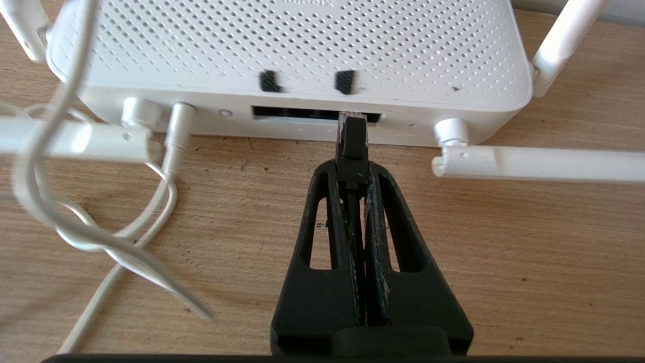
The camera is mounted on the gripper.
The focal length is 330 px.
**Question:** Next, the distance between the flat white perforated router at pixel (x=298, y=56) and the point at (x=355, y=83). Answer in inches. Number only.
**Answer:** 1.1

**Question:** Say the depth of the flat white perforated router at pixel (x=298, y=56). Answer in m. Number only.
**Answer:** 0.137

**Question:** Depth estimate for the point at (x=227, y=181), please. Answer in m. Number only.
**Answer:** 0.155

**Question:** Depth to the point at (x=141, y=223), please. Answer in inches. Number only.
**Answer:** 5.6

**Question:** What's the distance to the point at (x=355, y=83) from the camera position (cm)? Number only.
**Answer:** 13.4

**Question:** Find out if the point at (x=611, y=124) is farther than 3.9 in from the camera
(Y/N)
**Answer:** Y

